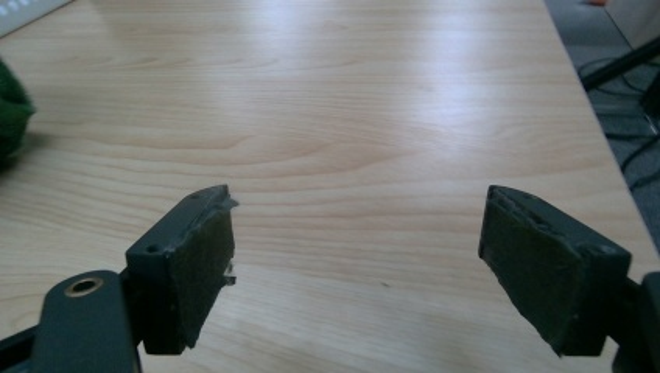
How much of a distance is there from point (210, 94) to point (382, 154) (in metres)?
0.145

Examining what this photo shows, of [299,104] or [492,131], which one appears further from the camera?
[299,104]

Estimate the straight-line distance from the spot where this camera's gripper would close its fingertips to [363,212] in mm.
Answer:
52

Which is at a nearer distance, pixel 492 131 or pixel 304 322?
pixel 304 322

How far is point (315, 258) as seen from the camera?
0.149 metres

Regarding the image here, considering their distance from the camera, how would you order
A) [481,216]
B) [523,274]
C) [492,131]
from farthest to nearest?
1. [492,131]
2. [481,216]
3. [523,274]

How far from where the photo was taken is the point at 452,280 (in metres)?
0.135

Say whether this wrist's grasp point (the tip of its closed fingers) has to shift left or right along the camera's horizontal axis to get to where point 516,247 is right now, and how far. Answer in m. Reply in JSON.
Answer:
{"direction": "right", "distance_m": 0.036}

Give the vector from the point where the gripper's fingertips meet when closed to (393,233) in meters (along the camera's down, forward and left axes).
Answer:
(0.015, 0.041, -0.020)

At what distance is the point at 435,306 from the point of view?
12.9cm

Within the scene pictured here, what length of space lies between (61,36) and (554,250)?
19.35 inches

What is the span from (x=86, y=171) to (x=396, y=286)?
197 mm

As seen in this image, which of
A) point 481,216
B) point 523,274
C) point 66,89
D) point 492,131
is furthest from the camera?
point 66,89

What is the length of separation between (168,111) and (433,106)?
184 millimetres

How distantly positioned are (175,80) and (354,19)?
0.558 ft

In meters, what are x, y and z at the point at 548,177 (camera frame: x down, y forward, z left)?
(-0.004, 0.165, -0.108)

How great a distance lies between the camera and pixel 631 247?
0.136m

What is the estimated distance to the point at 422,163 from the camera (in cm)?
18.1

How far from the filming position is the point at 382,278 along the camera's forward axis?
139 mm

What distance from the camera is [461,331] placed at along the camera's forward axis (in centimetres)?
12.2

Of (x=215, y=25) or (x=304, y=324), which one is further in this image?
(x=215, y=25)

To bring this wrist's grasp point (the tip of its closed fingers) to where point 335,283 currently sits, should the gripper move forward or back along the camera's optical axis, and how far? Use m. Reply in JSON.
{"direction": "forward", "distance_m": 0.028}

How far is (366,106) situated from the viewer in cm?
22.1

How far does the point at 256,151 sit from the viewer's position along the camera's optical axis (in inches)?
7.98

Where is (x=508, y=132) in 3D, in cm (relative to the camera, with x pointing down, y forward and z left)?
(-3.0, 19.0, -10.1)

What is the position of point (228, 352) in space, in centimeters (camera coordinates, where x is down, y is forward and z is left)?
(6.2, 12.6, 3.8)

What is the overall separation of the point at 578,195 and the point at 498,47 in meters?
0.147
